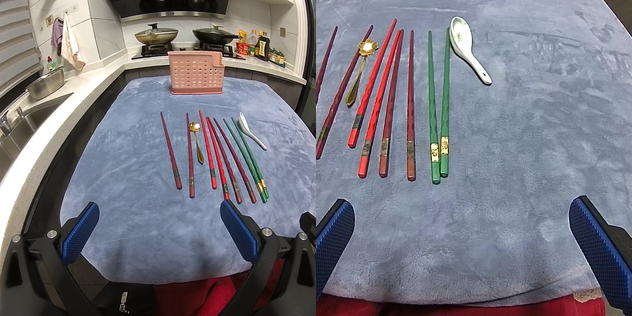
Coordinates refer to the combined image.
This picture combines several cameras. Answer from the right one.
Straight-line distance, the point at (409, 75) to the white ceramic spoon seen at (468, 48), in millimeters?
88 mm
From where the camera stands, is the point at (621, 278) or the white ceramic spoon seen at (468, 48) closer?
the point at (621, 278)
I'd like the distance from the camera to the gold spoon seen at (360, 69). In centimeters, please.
31.3 cm
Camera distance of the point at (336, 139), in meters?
0.258 m
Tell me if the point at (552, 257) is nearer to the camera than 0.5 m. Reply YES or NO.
YES
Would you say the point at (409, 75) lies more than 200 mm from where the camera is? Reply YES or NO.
YES
